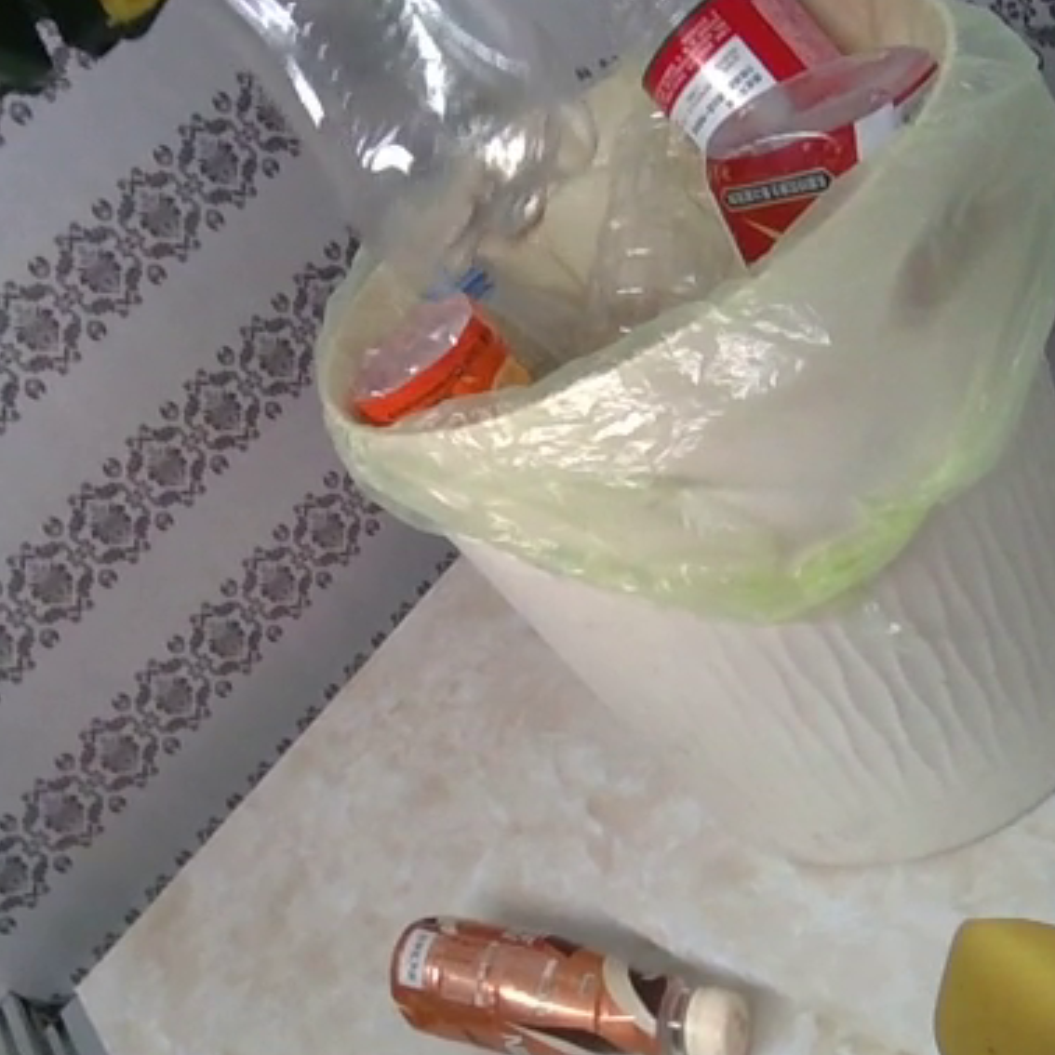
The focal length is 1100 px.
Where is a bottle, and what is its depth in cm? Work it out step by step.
Position in the image: (520, 994)
Edges: (392, 970), (749, 1036)
Size in the image = √((749 − 392)² + (1036 − 970)²) = 363 px
Physical size ≈ 16.6 cm
Depth = focal length × physical size / size in the image = 1100 × 16.6 / 363 = 50.3 cm
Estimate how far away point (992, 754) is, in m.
0.437
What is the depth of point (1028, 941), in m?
0.083
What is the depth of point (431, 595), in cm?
86.6
